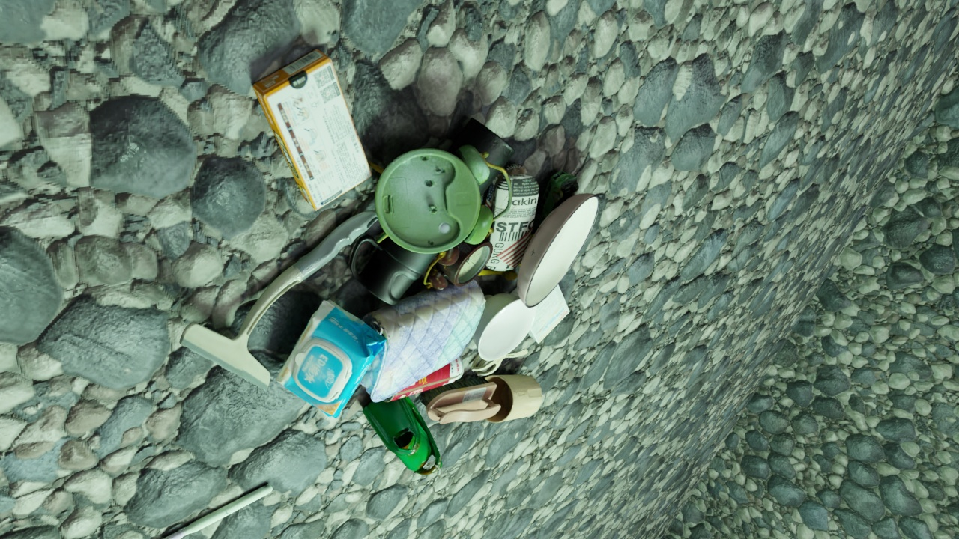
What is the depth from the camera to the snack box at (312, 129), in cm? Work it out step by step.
Opposite edges: (286, 65), (346, 192)
Physical span across the line of sight: about 14.2 cm
Span in the image = sqrt((346 - 286)^2 + (192 - 65)^2) = 140 px
Focal length: about 690 px
Distance from the camera = focal length * physical span / span in the image = 690 * 14.2 / 140 = 70.0 cm
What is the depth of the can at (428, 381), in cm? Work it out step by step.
Opposite edges: (388, 401), (461, 360)
Physical span across the line of sight: about 12.4 cm
Span in the image = sqrt((461 - 388)^2 + (401 - 360)^2) = 84 px
Distance from the camera = focal length * physical span / span in the image = 690 * 12.4 / 84 = 101.9 cm
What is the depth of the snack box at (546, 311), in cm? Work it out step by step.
Opposite edges: (528, 333), (564, 297)
Physical span across the line of sight: about 8.9 cm
Span in the image = sqrt((564 - 528)^2 + (333 - 297)^2) = 51 px
Distance from the camera = focal length * physical span / span in the image = 690 * 8.9 / 51 = 120.4 cm
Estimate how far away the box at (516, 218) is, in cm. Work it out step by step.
Opposite edges: (515, 173), (508, 270)
Physical span across the line of sight: about 13.7 cm
Span in the image = sqrt((515 - 508)^2 + (270 - 173)^2) = 97 px
Distance from the camera = focal length * physical span / span in the image = 690 * 13.7 / 97 = 97.5 cm
